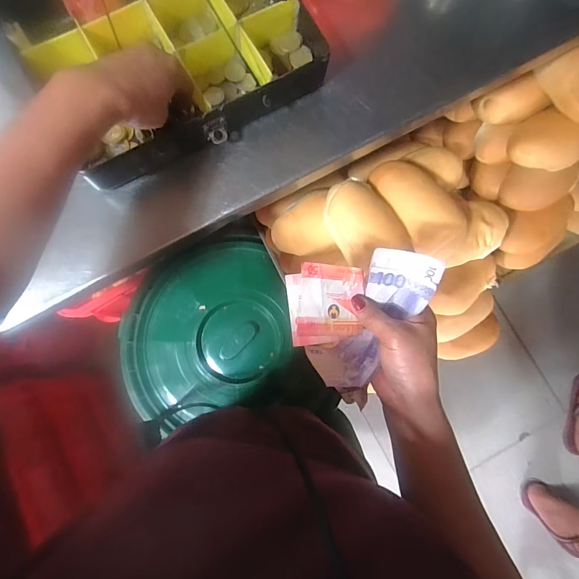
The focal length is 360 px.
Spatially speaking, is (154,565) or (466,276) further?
(466,276)

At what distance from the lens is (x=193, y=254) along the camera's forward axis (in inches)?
27.81

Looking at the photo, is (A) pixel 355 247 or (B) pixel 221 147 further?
(A) pixel 355 247

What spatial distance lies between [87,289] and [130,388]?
12.68 inches

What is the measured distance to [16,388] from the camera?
0.780 metres

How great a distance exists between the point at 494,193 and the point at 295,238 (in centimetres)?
39.3

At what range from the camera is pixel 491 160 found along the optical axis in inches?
24.41

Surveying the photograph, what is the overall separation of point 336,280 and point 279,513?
7.78 inches

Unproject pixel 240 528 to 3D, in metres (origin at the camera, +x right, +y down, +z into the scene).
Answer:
(-0.027, 0.132, 0.202)

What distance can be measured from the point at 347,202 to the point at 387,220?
0.174 feet

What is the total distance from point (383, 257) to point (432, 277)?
1.85 inches

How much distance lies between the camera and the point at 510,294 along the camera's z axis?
3.926 ft

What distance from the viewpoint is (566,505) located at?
1.027m

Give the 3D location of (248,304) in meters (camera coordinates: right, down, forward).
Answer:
(-0.081, 0.029, 0.707)

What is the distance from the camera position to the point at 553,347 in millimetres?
1175

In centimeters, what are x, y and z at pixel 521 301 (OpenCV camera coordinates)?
(73.7, 3.8, 119.1)

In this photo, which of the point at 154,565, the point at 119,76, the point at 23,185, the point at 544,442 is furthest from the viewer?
the point at 544,442

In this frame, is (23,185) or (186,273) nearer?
(23,185)

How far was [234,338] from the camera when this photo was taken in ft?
2.292

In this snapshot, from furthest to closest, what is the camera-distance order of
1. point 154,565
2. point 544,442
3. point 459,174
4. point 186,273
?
1. point 544,442
2. point 186,273
3. point 459,174
4. point 154,565

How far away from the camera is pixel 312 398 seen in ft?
2.194

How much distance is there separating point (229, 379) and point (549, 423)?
1042 millimetres

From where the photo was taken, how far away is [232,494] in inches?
8.67
